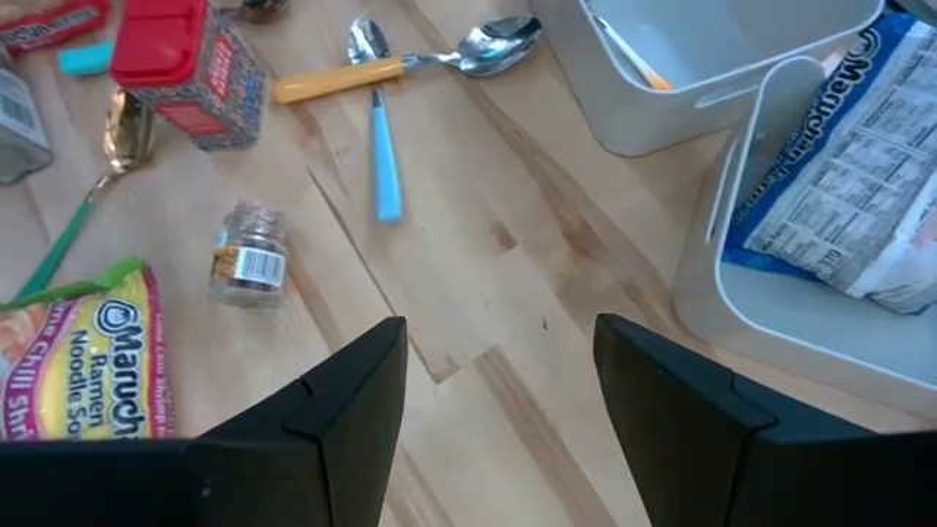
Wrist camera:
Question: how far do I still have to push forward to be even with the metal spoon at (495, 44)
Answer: About 25.1 centimeters

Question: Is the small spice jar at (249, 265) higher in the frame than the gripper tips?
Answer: Yes

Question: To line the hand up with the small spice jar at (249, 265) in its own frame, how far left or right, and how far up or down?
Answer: 13.2 centimeters left; 4.0 centimeters down

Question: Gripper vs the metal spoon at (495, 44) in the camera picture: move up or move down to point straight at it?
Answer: Up

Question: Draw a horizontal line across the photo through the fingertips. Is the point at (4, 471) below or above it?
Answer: Below

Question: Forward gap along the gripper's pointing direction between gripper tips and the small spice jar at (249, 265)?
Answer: About 15.2 centimeters

